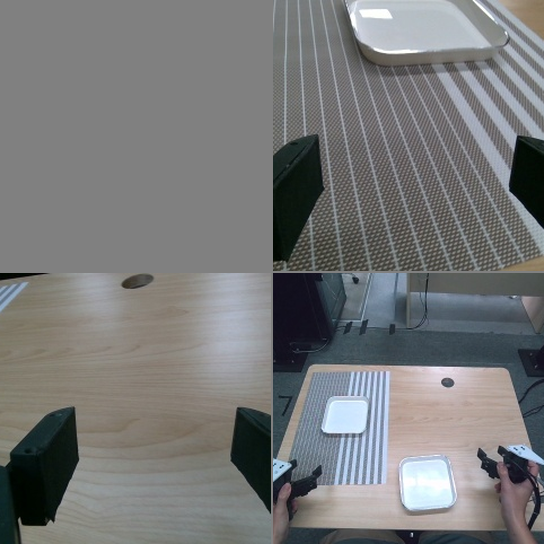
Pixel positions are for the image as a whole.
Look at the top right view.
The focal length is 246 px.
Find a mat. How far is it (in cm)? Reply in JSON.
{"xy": [381, 147], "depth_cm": 16.2}
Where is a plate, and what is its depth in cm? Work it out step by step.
Pixel: (427, 28)
Endpoints: (354, 32), (506, 32)
Size in pixels = 506 − 354 = 152 px
True size ≈ 15.4 cm
Distance = focal length × true size ÷ size in pixels = 246 × 15.4 ÷ 152 = 24.9 cm
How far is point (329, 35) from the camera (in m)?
0.24
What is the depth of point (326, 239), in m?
0.12
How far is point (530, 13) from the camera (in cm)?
32.8
